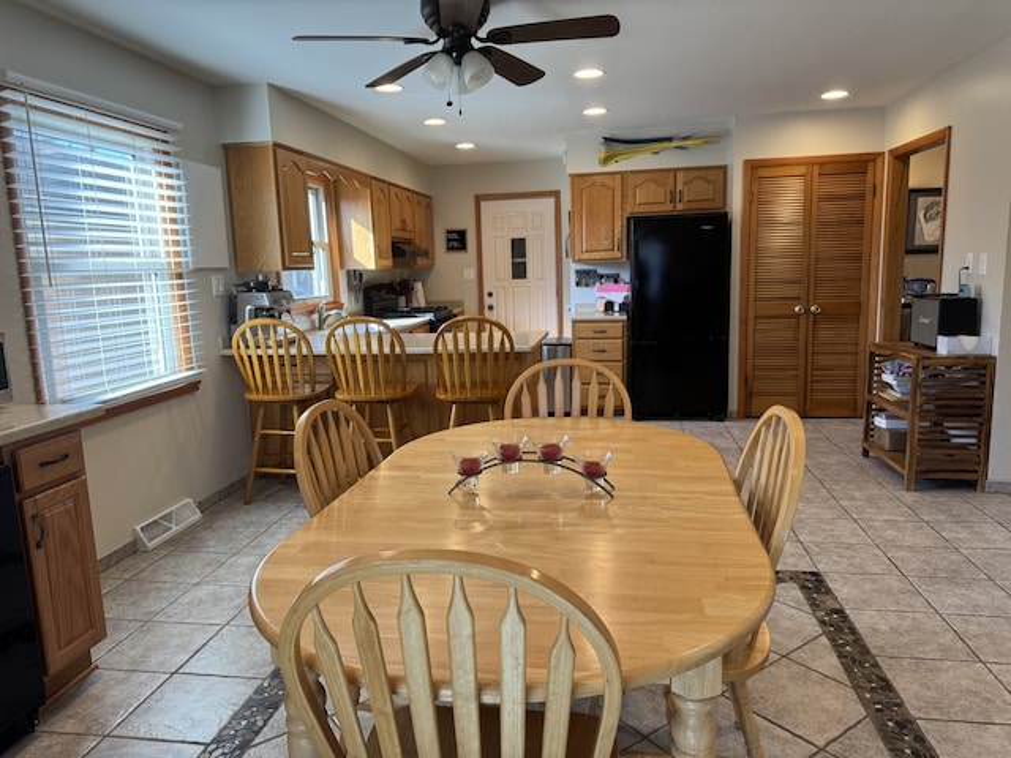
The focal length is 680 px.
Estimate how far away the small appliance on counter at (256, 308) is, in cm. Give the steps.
Edge pixels: (228, 301), (293, 301)
Real size ~ 36.8 cm
Size in pixels = 293 - 228 = 65 px
Distance = focal length * real size / size in pixels = 680 * 36.8 / 65 = 385.0 cm
